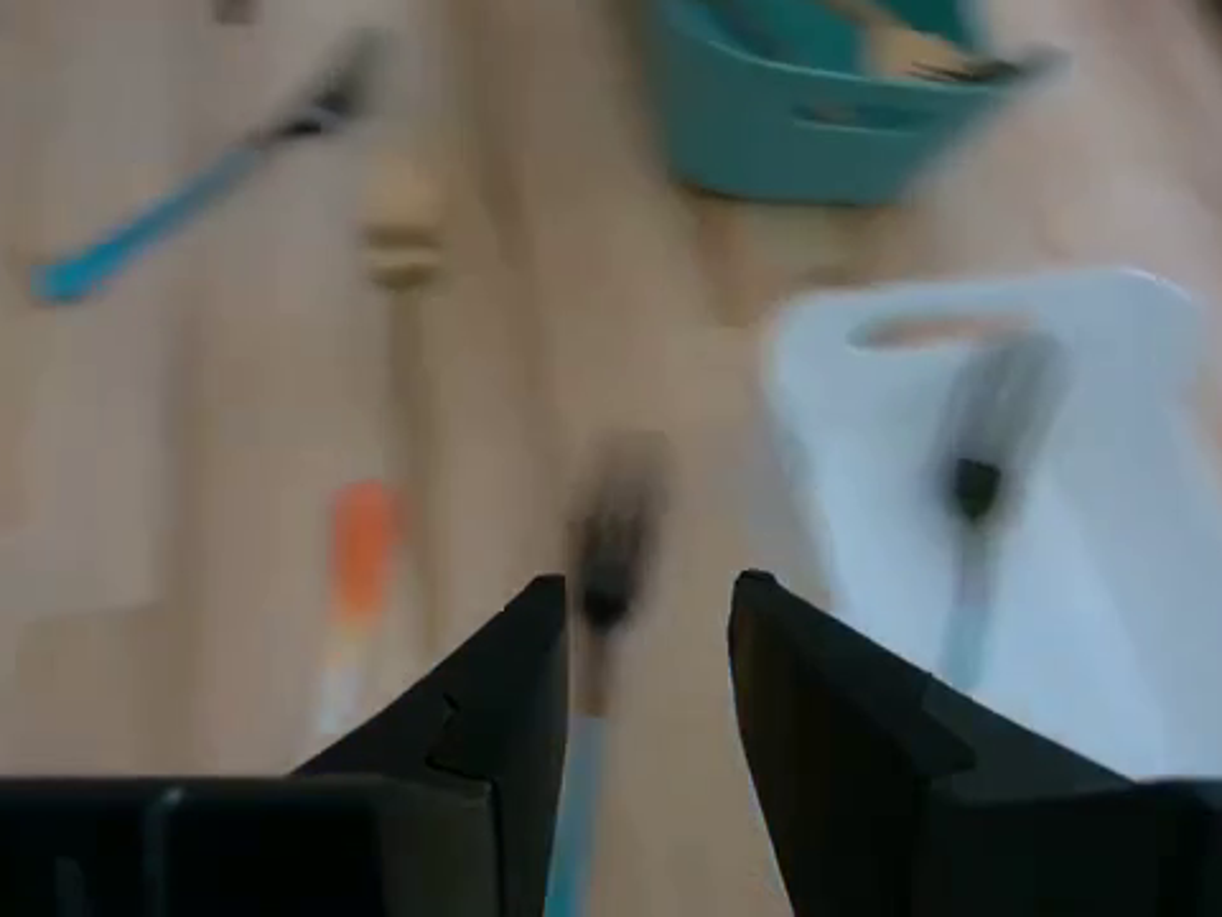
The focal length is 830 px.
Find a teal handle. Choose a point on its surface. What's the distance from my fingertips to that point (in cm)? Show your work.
Where the fingertips would meet: at (659, 603), depth ≈ 10.9 cm
Teal handle: at (72, 278), depth ≈ 30.7 cm
Forward = object depth - fingertip depth = 30.7 - 10.9 = 19.8 cm
Right of the fingertips ≈ -20.0 cm
Down from the fingertips ≈ -8.7 cm
Total distance = sqrt(forward^2 + right^2 + down^2) = sqrt(19.8^2 + (-20.0)^2 + (-8.7)^2) = 29.5 cm
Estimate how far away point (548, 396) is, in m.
0.306
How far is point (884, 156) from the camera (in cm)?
32.3
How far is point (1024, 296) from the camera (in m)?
0.251
